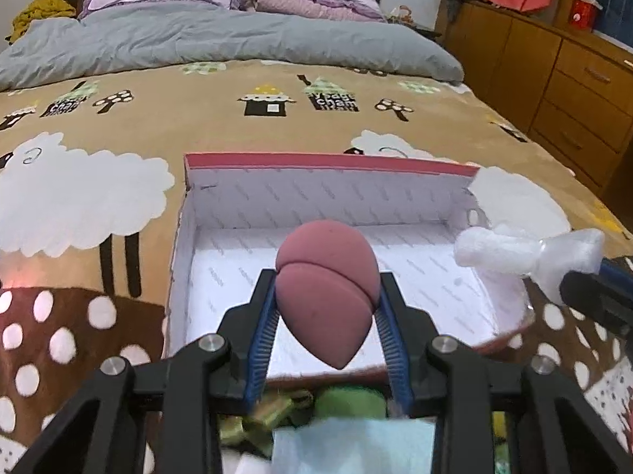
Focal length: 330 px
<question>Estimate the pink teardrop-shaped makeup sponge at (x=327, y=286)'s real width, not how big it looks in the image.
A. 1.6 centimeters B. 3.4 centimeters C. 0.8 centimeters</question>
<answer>B.</answer>
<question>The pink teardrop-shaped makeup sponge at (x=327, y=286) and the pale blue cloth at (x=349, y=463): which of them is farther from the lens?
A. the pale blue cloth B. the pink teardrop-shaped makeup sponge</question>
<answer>A.</answer>
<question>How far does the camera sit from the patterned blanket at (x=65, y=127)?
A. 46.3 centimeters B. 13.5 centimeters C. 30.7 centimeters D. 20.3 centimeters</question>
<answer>A.</answer>
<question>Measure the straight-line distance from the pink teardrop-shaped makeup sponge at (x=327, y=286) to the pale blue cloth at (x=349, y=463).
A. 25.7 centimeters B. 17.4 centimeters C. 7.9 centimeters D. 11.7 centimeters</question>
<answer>D.</answer>
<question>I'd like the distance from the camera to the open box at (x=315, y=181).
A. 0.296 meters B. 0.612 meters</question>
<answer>A.</answer>
